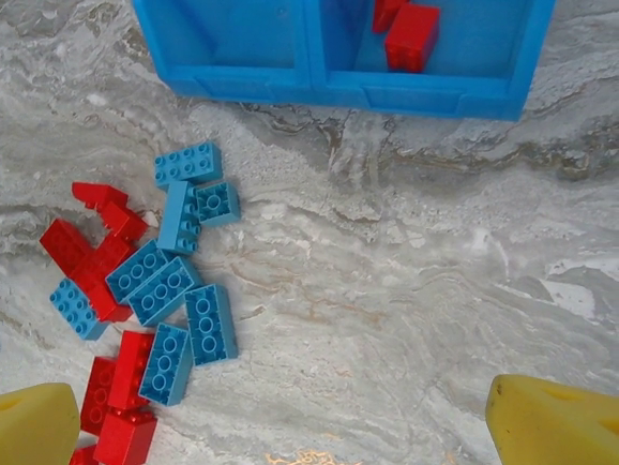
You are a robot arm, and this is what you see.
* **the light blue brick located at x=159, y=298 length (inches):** 2.7
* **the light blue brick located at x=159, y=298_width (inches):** 1.5
